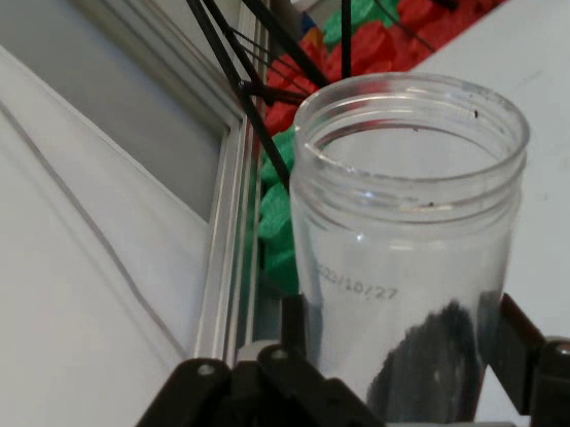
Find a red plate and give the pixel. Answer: I'd need a view that shows the red plate, and this one doesn't.
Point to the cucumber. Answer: No cucumber in view, so I can't say.
What is the direct line distance between the little dark grain at column 434, row 368 and pixel column 421, row 249? Answer in a sentence. Answer: Going straight from the little dark grain at column 434, row 368 to pixel column 421, row 249 covers 0.04 m.
How far back from the lens is pixel column 126, row 1? Answer in a sentence. Answer: The camera sees pixel column 126, row 1 at a depth of 1.03 m.
What's the camera depth reading for the jar at column 408, row 239? Answer in a sentence. Answer: From the lens, the jar at column 408, row 239 is about 0.14 m away.
